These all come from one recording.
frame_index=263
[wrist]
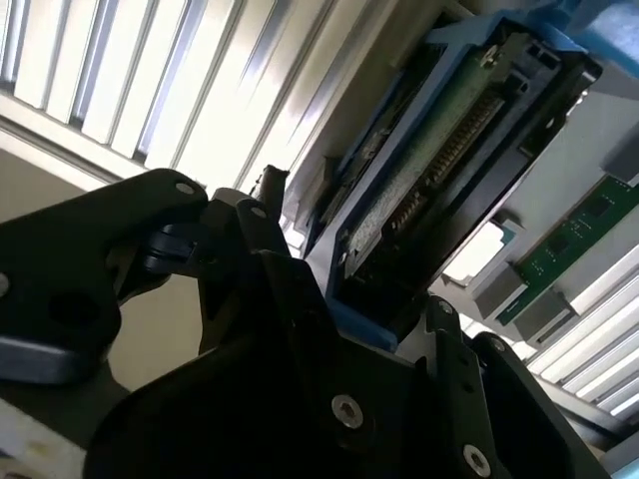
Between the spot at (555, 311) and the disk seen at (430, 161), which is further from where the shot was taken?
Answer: It would be the spot at (555, 311).
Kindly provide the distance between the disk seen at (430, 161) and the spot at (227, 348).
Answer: Best guess: 5.6 centimetres.
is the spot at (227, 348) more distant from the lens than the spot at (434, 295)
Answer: Nope
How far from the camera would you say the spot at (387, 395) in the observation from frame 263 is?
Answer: The camera is 8.2 centimetres from the spot at (387, 395) in the observation from frame 263.
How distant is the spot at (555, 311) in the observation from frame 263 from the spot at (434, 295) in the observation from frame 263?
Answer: The distance is about 17.3 centimetres.
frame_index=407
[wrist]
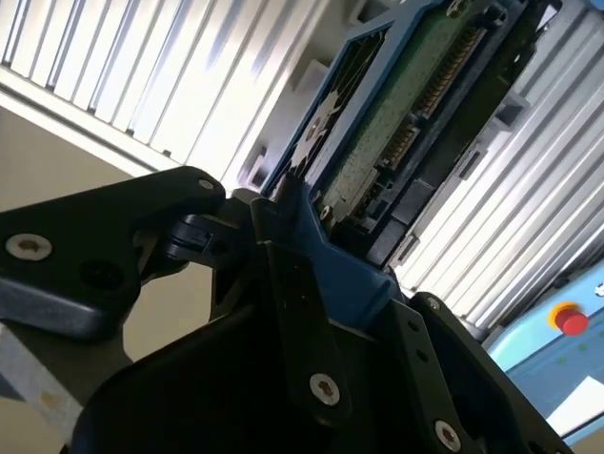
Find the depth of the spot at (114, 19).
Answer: Depth: 34.2 centimetres.
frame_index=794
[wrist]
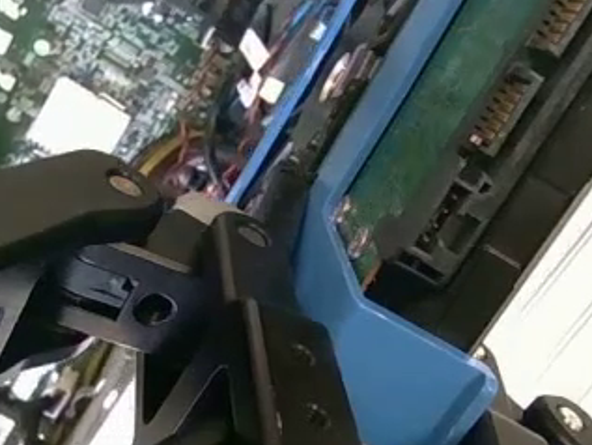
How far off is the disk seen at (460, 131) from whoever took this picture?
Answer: Depth: 11.9 centimetres.
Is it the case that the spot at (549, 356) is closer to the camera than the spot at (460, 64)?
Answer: Nope
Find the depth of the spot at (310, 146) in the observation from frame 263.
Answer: 22.8 centimetres or so.
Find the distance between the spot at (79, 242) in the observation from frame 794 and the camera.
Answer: Its depth is about 9.9 centimetres.
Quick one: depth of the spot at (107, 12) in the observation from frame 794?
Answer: 42.3 centimetres.
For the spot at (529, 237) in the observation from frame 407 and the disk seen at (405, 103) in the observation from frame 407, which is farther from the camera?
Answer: The spot at (529, 237) in the observation from frame 407, I'd say.
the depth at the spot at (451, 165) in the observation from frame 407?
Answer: About 11.8 centimetres from the camera.
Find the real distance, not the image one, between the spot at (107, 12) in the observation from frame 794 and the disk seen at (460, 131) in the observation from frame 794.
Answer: Around 34.7 centimetres.
